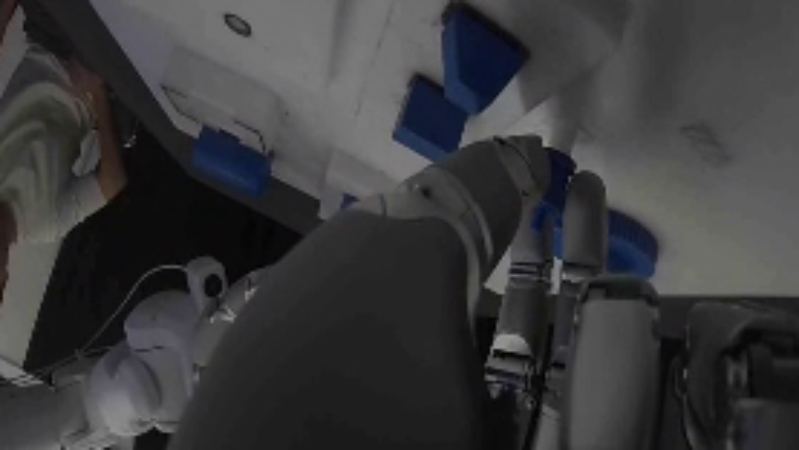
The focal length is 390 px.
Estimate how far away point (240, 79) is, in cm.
18.7
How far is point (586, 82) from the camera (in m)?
0.11
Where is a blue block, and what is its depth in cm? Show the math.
Pixel: (480, 59)
Edges: (445, 91), (494, 26)
Apparent size = √((494 − 445)² + (91 − 26)²) = 81 px
Physical size ≈ 2.0 cm
Distance from the camera = focal length × physical size / apparent size = 390 × 2.0 / 81 = 9.6 cm
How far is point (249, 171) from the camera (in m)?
0.27
